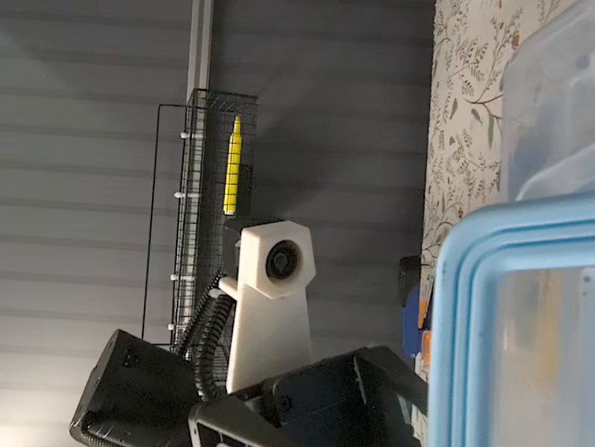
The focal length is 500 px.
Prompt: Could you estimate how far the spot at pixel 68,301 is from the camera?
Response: Approximately 81.6cm

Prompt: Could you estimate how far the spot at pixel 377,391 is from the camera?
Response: Approximately 26.2cm

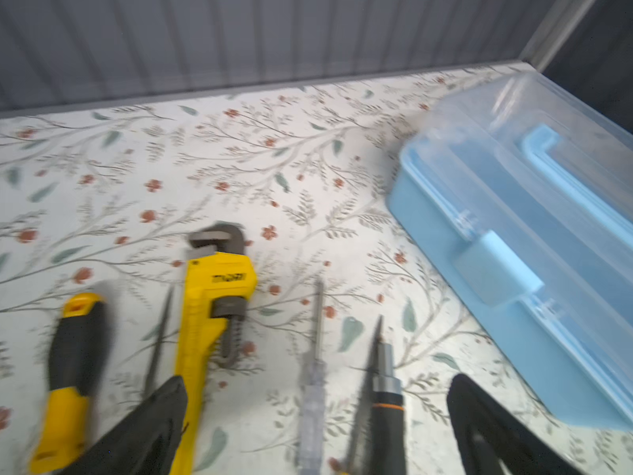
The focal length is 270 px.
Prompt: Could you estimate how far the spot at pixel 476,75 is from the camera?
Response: Approximately 50.0cm

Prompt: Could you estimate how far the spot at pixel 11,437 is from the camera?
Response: Approximately 18.3cm

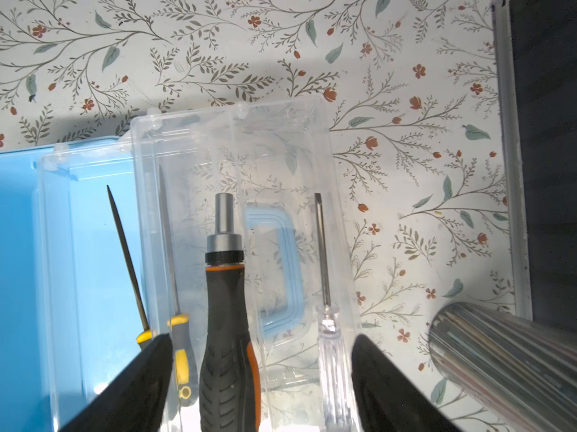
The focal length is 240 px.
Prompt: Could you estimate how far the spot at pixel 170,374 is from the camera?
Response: Approximately 8.8cm

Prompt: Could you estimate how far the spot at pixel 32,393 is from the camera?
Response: Approximately 21.7cm

